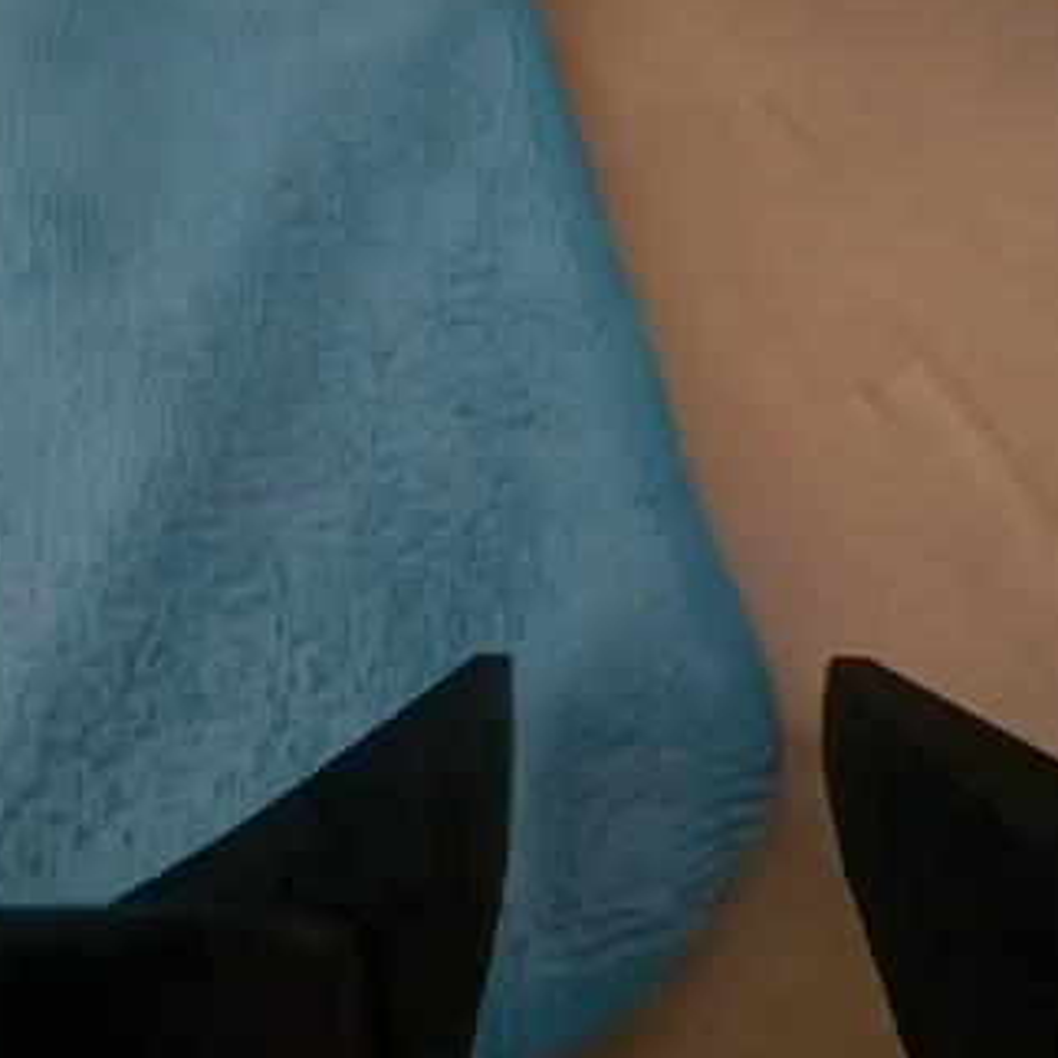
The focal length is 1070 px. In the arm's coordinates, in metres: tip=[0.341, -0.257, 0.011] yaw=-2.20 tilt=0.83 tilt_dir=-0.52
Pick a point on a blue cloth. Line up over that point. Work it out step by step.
Blue cloth: pixel (103, 422)
Where the gripper would land: (691, 743)
Offset right in the picture: about -0.076 m
Offset up in the picture: about 0.045 m
Picture right, in the arm's axes = (cos(yaw), sin(yaw)) = (cos(-2.20), sin(-2.20)) = (-0.589, -0.808)
Picture up, in the arm's axes = (-sin(yaw), cos(yaw)) = (0.808, -0.589)
Move = offset right * picture right + offset up * picture up = -0.076 * (-0.589, -0.808) + 0.045 * (0.808, -0.589) = (0.081, 0.035) m
Target = tip + move = (0.341, -0.257) + (0.081, 0.035) = (0.422, -0.222) m
Distance to move = sqrt(0.081^2 + 0.035^2) = 0.088 m
Already lined up (within 0.02 m)? 0.088 >= 0.02, so no
